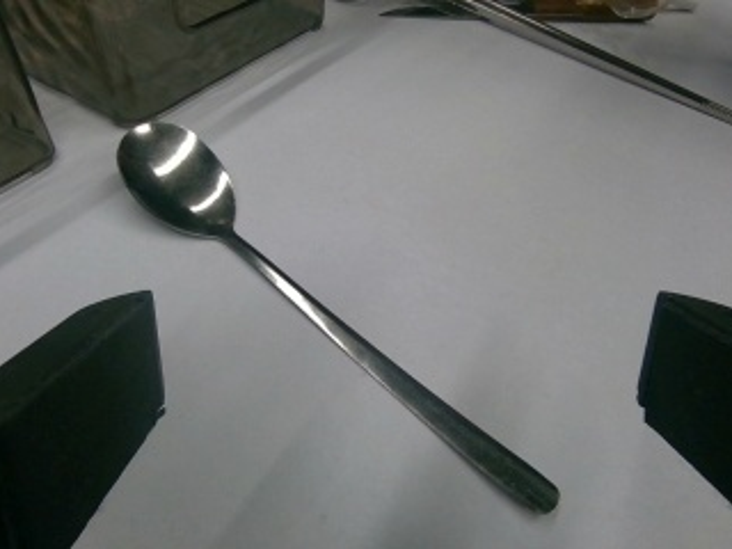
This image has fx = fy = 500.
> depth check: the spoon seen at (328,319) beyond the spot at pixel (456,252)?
no
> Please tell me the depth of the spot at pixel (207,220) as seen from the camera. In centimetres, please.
~17.9 cm
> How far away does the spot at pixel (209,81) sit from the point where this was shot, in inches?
~9.3 in
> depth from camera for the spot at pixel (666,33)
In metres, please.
~0.359 m
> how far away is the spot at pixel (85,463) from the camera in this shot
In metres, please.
~0.066 m
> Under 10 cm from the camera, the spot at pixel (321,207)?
no
